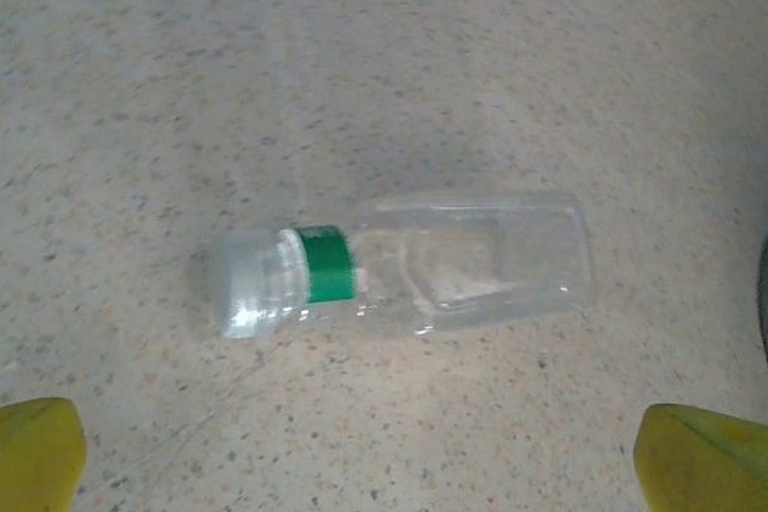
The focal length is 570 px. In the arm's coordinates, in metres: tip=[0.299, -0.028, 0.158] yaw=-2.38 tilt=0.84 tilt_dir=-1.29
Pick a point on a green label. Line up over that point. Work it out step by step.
Green label: pixel (329, 256)
Where the gripper would land: (187, 391)
Error right in the image ≈ 0.039 m
Error up in the image ≈ 0.050 m
Image right, in the arm's axes = (cos(yaw), sin(yaw)) = (cos(-2.38), sin(-2.38)) = (-0.724, -0.690)
Image up, in the arm's axes = (-sin(yaw), cos(yaw)) = (0.690, -0.724)
Move = error right · image right + error up · image up = 0.039 · (-0.724, -0.690) + 0.050 · (0.690, -0.724) = (0.006, -0.063) m
Goal = tip + move = (0.299, -0.028) + (0.006, -0.063) = (0.305, -0.091) m
Length of the move = √(0.006² + (-0.063)²) = 0.063 m
Lined up already (within 0.02 m)? 0.063 ≥ 0.02, so no
